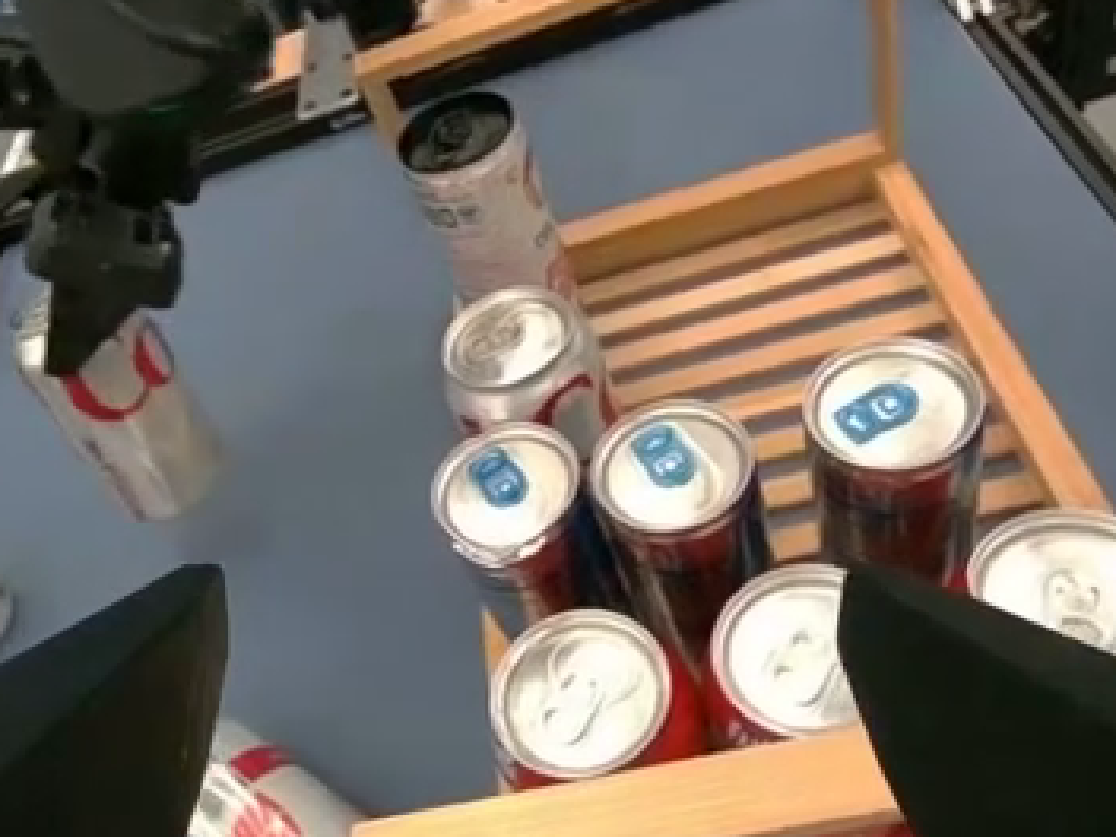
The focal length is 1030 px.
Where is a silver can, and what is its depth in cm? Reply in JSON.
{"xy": [122, 404], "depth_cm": 48.0}
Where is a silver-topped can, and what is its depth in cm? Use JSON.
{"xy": [895, 394], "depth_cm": 32.0}
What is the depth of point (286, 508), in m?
0.571
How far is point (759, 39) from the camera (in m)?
0.723
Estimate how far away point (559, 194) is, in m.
0.686
